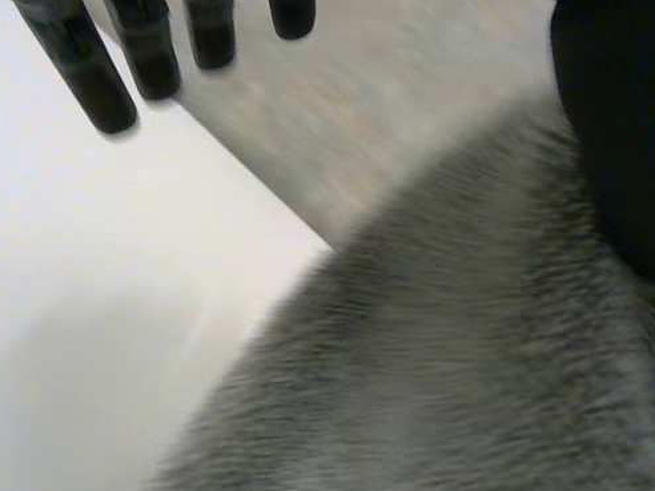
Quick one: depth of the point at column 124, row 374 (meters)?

0.397

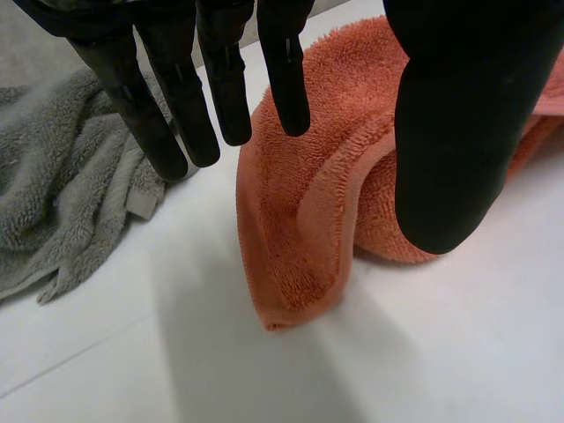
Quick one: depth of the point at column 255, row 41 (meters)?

0.667

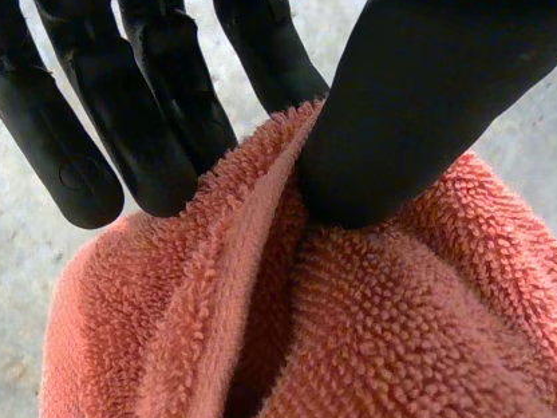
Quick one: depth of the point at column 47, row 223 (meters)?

0.622

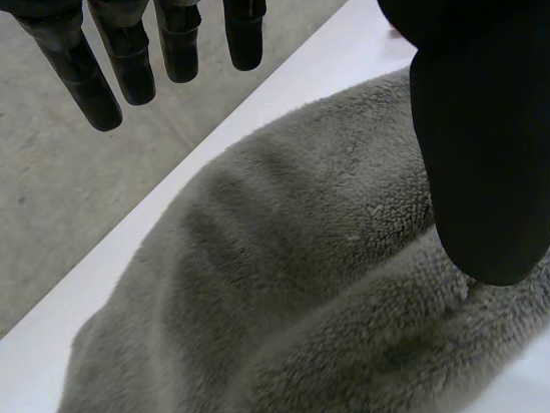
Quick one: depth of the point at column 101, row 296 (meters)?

0.390

